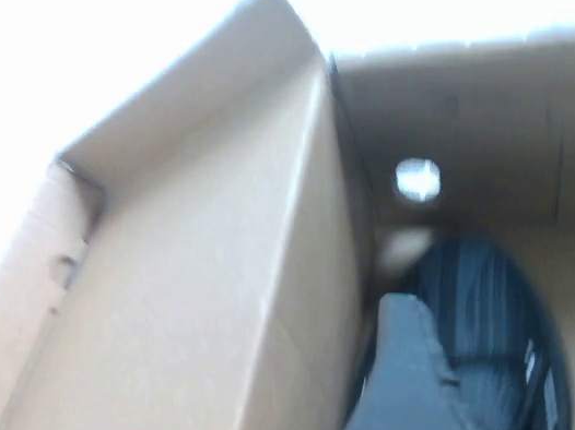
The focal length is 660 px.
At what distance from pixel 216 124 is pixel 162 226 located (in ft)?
0.210

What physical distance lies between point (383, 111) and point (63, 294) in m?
0.223

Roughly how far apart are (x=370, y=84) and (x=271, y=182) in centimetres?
6.9

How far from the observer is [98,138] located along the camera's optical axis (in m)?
0.411

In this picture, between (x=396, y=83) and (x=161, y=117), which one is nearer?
(x=396, y=83)

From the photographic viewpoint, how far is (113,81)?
1.532ft

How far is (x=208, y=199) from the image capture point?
1.108ft

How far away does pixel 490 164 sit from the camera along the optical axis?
1.138 ft

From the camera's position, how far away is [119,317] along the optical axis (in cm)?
33.7

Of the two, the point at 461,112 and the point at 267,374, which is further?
the point at 461,112

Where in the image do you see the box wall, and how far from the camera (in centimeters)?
(225,296), 27.4 centimeters

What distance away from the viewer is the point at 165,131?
0.388m

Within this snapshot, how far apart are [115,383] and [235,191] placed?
0.339 feet

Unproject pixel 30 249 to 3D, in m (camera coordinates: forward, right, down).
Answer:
(0.398, -0.152, 0.020)

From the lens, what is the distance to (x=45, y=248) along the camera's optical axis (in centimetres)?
40.6

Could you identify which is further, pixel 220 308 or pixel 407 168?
pixel 407 168

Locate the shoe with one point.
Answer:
(493, 326)

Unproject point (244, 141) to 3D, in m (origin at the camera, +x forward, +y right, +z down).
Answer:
(0.342, -0.022, -0.038)

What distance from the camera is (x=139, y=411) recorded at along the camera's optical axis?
0.272 metres
